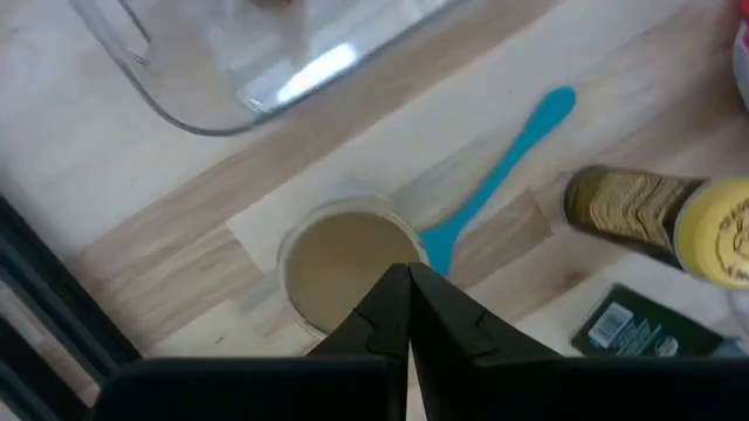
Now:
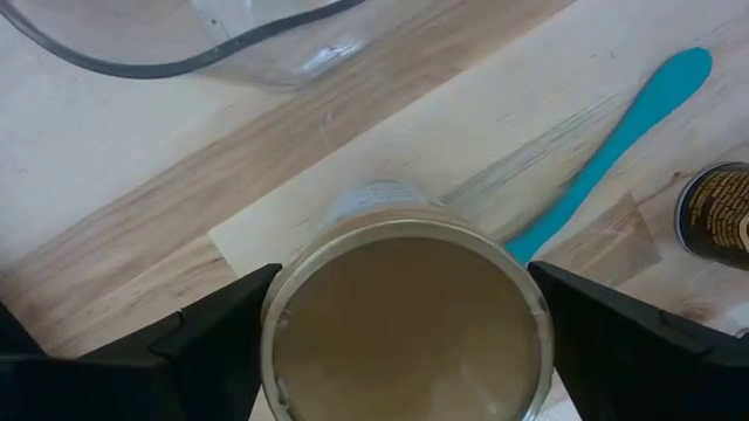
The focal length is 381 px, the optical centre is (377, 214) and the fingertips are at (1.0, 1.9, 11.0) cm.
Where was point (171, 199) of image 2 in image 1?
[197, 199]
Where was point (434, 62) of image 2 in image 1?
[387, 98]
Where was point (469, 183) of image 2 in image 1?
[412, 183]
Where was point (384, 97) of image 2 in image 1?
[351, 123]
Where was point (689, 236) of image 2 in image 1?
[569, 217]
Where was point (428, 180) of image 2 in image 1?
[383, 183]
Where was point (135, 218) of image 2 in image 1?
[170, 213]
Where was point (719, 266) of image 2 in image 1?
[594, 238]
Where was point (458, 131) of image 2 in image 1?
[403, 146]
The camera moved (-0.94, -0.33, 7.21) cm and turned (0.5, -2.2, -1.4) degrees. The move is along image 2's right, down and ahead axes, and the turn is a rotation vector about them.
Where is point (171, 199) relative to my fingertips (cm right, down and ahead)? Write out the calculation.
In image 1: (197, 199)
Lens distortion: small
Without the rotation = (197, 199) rotated by (-0.5, 2.2, 1.4) degrees = (215, 198)
Shift in x = 215 − 171 = 44 px
Pixels from centre = 215 − 377 = -162 px
Depth = (focal length × move right − pixels from centre × move ahead) ÷ shift = (381 × (-0.94) − (-162) × 7.21) ÷ 44 = (-358.14 − (-1168.02)) ÷ 44 = 809.88 ÷ 44 = 18.4 cm
Right of the camera = (x − centre x) × depth ÷ focal length = (171 − 377) × 18.4 ÷ 381 = -9.9 cm
Down from the camera = (y − centre y) × depth ÷ focal length = (199 − 214) × 18.4 ÷ 381 = -0.7 cm
From the fingertips = (right, down, depth) − fingertips = (-9.9, -0.7, 18.4) − (1.0, 1.9, 11.0) = (-10.9, -2.6, 7.4) cm
If I closed now, would that point be between the fingertips? no
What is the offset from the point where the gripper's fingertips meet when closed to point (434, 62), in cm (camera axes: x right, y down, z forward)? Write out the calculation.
In image 1: (387, 98)
Lens distortion: small
Without the rotation = (387, 98) rotated by (-0.5, 2.2, 1.4) degrees = (404, 102)
Shift in y = 102 − 62 = 40 px
Pixels from centre = 102 − 214 = -112 px
Depth = (focal length × move down − pixels from centre × move ahead) ÷ shift = (381 × (-0.33) − (-112) × 7.21) ÷ 40 = (-125.73 − (-807.52)) ÷ 40 = 681.79 ÷ 40 = 17.0 cm
Right of the camera = (x − centre x) × depth ÷ focal length = (434 − 377) × 17.0 ÷ 381 = 2.5 cm
Down from the camera = (y − centre y) × depth ÷ focal length = (62 − 214) × 17.0 ÷ 381 = -6.8 cm
From the fingertips = (right, down, depth) − fingertips = (2.5, -6.8, 17.0) − (1.0, 1.9, 11.0) = (1.5, -8.7, 6.0) cm
If I closed now, would that point be between the fingertips? no
